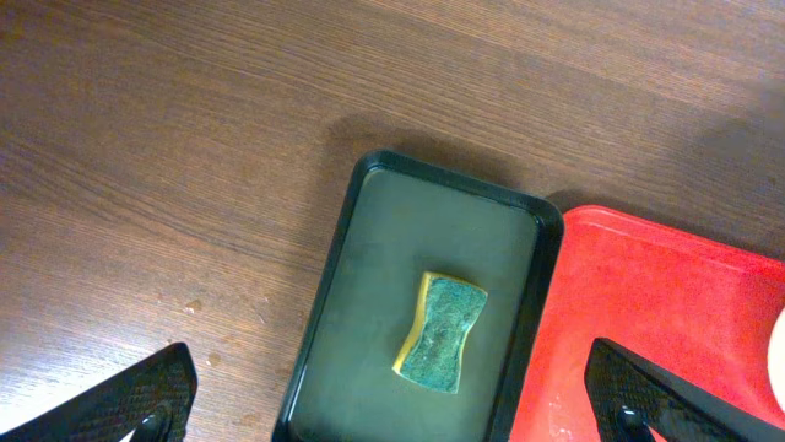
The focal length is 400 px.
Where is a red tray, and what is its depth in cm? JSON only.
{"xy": [658, 289], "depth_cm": 38.2}
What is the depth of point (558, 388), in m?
0.37
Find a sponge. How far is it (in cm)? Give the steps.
Position in the image: (450, 301)
Endpoints: (422, 386), (458, 279)
Apparent span = sqrt((458 - 422)^2 + (386 - 279)^2) = 113 px
Real span ≈ 9.6 cm
Distance from the camera = focal length * real span / apparent span = 400 * 9.6 / 113 = 34.0 cm
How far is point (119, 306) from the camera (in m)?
0.35
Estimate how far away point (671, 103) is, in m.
0.40
